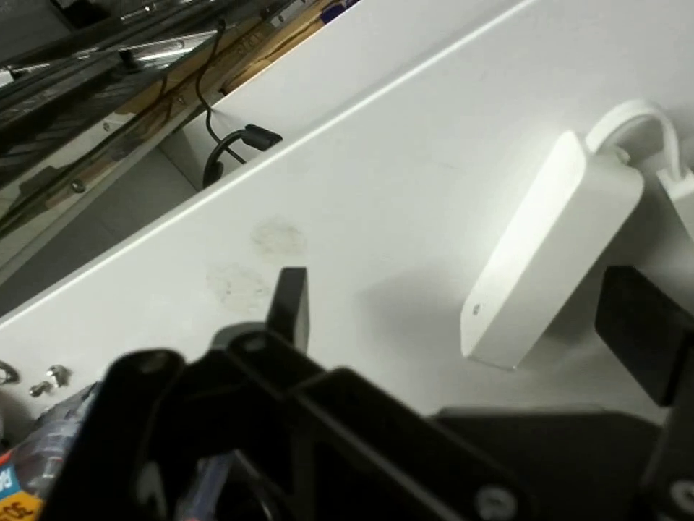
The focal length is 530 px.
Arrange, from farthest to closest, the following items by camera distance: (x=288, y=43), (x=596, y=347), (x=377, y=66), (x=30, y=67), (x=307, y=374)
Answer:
(x=30, y=67), (x=288, y=43), (x=377, y=66), (x=596, y=347), (x=307, y=374)

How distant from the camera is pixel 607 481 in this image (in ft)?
0.256

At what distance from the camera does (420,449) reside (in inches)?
2.95

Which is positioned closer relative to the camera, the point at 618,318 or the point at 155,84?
the point at 618,318

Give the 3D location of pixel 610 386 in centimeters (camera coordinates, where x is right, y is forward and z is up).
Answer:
(10.4, 20.4, -4.9)

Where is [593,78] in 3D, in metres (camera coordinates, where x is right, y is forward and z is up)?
(0.068, 0.143, 0.050)

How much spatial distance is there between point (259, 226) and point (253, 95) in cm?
34.9

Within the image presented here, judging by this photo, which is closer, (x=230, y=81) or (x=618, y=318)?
(x=618, y=318)

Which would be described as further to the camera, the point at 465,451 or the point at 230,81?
the point at 230,81

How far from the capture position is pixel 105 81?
0.667 meters

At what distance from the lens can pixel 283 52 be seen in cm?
58.3

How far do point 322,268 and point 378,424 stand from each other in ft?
0.385

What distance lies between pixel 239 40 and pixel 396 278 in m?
0.602

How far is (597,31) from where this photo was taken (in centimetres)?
13.7

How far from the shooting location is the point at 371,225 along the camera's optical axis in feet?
0.600

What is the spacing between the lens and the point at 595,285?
7.05 inches

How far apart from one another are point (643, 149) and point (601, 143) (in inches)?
0.81

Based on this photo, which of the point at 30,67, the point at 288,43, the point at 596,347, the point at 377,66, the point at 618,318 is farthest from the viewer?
the point at 30,67

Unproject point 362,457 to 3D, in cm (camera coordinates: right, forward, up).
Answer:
(0.2, 7.9, -2.9)

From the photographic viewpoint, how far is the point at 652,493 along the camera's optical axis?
0.221 ft

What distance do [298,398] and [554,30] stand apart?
4.55 inches

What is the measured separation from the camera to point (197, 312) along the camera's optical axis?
221 millimetres

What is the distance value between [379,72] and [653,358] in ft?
1.281
